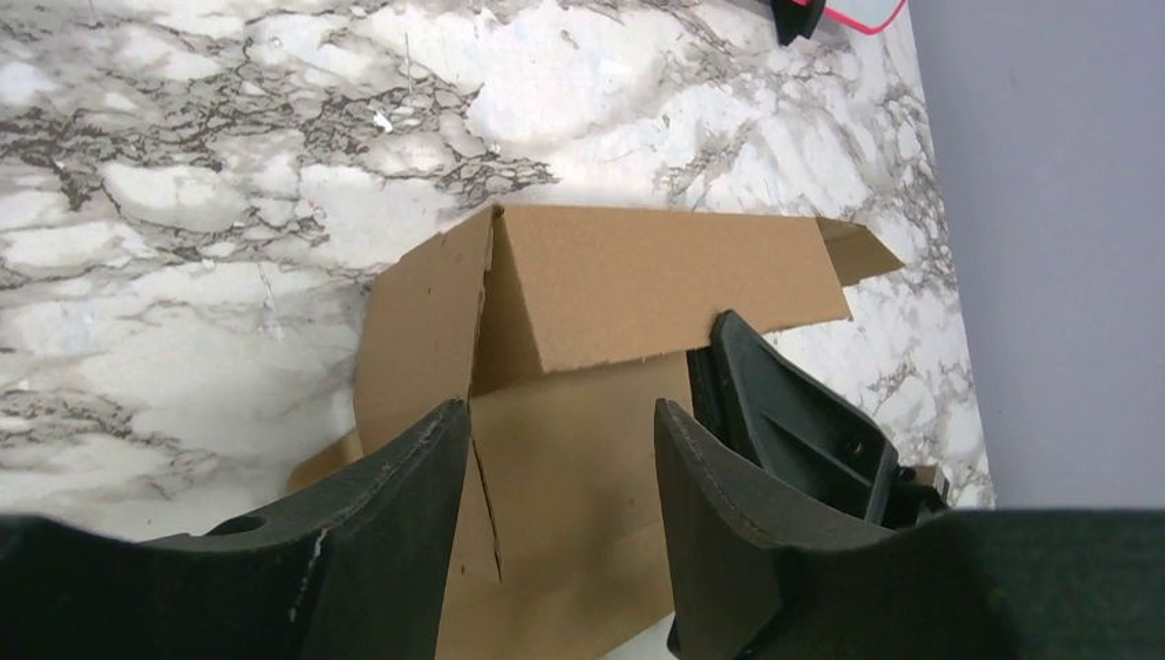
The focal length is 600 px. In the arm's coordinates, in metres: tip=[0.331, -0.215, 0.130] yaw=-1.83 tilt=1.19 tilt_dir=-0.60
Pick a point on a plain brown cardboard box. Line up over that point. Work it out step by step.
Plain brown cardboard box: pixel (568, 329)
Going straight down, the gripper lands at: (382, 427)
Offset right in the picture ≈ 0.013 m
Offset up in the picture ≈ 0.025 m
Picture right, in the arm's axes = (cos(yaw), sin(yaw)) = (cos(-1.83), sin(-1.83)) = (-0.256, -0.967)
Picture up, in the arm's axes = (-sin(yaw), cos(yaw)) = (0.967, -0.256)
Move = offset right × picture right + offset up × picture up = 0.013 × (-0.256, -0.967) + 0.025 × (0.967, -0.256) = (0.021, -0.019) m
New position = tip + move = (0.331, -0.215) + (0.021, -0.019) = (0.352, -0.234) m
Distance to move = √(0.021² + (-0.019)²) = 0.028 m
Lined up to begin with (within 0.02 m)? 0.028 ≥ 0.02, so no
